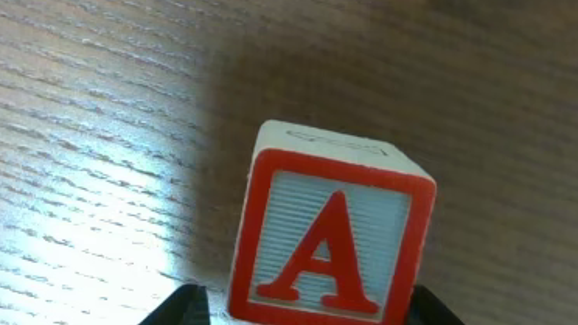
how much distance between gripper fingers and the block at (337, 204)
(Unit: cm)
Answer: 3 centimeters
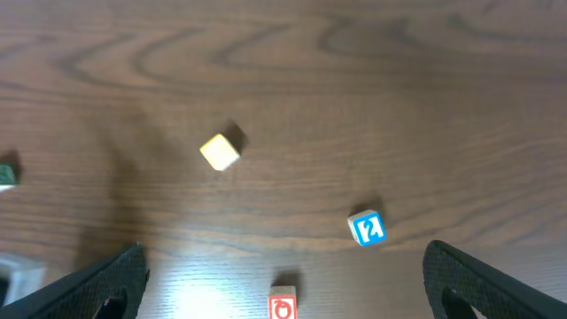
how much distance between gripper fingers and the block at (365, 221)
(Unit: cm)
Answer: 24 centimeters
